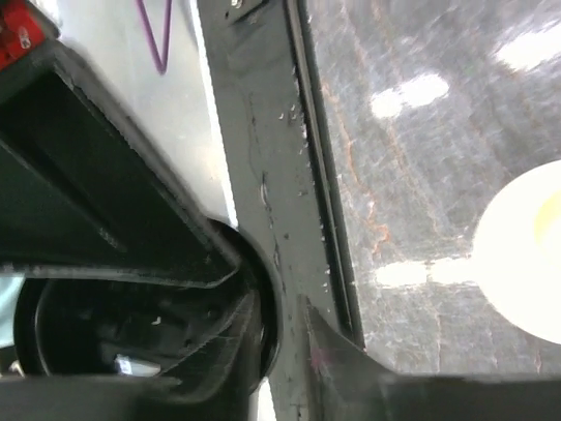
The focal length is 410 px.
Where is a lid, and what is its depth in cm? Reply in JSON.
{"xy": [65, 193], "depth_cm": 10.8}
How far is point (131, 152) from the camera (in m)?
0.11
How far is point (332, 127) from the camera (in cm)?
36.6
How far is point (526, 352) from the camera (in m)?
0.29
